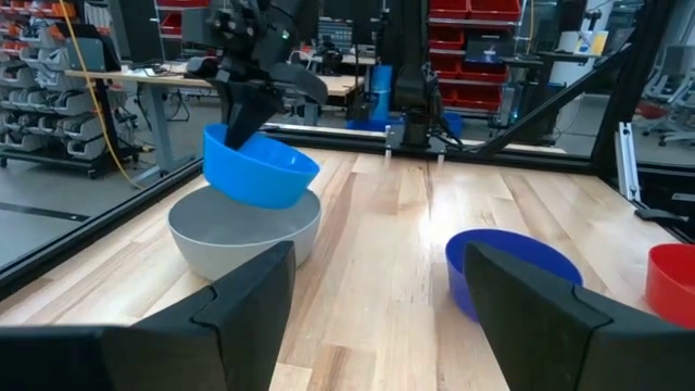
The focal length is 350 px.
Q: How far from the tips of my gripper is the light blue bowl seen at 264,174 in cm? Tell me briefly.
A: Close to 22.0 centimeters.
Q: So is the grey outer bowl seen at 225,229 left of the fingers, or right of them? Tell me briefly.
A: Left.
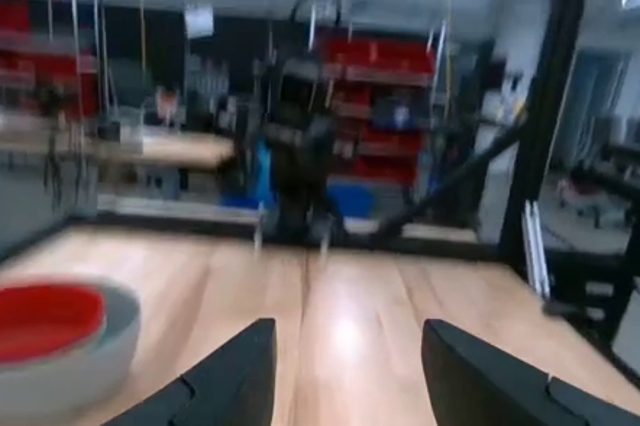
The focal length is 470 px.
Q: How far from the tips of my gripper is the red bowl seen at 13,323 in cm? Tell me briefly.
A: Close to 38.8 centimeters.
